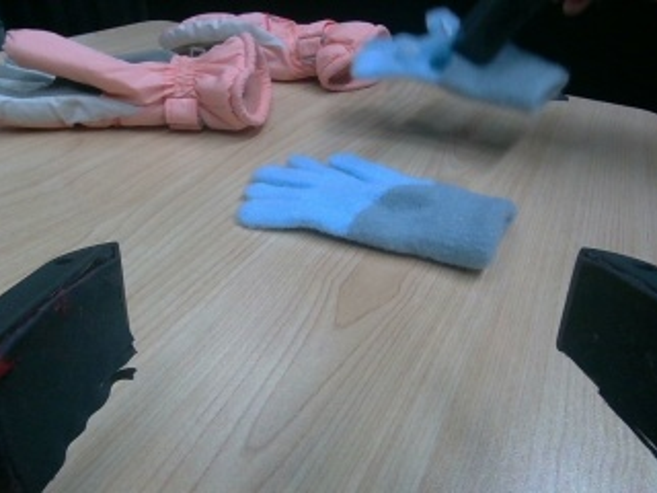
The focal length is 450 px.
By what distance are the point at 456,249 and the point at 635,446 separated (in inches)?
3.64

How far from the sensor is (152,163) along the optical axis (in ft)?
0.886

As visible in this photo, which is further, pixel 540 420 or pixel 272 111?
pixel 272 111

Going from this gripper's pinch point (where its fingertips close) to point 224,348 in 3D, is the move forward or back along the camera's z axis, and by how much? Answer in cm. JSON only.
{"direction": "forward", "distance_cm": 4.7}

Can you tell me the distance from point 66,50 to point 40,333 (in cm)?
29.6

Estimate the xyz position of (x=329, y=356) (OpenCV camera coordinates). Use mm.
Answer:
(0, 40, 162)

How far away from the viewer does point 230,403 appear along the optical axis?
143 mm

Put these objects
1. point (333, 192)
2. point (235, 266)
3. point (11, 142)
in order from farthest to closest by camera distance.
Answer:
point (11, 142) → point (333, 192) → point (235, 266)

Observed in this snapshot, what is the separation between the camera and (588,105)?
417 mm

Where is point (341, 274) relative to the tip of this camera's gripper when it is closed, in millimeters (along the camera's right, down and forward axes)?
(3, 5, 85)

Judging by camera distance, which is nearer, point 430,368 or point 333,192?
point 430,368

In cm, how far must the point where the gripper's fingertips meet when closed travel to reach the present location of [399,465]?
6.2

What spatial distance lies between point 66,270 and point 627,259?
0.330ft

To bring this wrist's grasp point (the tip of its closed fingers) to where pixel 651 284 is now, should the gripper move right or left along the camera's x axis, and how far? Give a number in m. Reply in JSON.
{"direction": "right", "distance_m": 0.051}

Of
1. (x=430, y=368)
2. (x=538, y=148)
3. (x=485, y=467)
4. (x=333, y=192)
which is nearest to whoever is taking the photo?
(x=485, y=467)

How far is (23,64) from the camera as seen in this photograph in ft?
0.931

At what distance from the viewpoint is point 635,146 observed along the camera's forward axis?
342mm

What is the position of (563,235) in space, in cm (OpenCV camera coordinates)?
(12.2, -0.6, 23.8)

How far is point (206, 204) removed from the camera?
23.7cm

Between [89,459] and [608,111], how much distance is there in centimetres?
46.0

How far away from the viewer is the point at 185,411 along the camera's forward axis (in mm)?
139

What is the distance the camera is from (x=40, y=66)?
0.928 ft

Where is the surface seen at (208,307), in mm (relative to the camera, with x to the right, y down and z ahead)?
(-48, 24, 177)

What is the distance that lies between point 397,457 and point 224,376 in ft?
0.201

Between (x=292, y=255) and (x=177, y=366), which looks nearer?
(x=177, y=366)

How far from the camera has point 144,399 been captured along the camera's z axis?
141mm

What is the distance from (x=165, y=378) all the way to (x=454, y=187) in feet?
0.550
